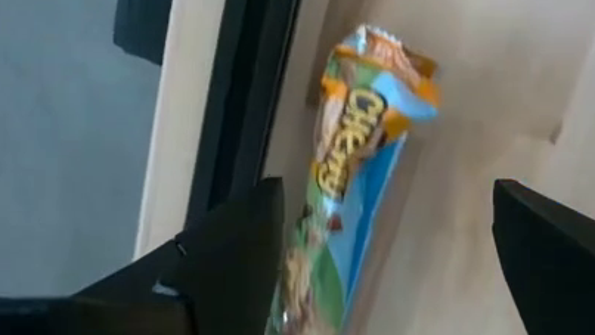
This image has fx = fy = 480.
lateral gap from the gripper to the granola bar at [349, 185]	left by 9 mm
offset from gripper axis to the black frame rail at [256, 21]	left by 37 mm, up by 33 mm
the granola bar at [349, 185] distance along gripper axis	33 mm
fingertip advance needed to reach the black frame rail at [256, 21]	46 mm
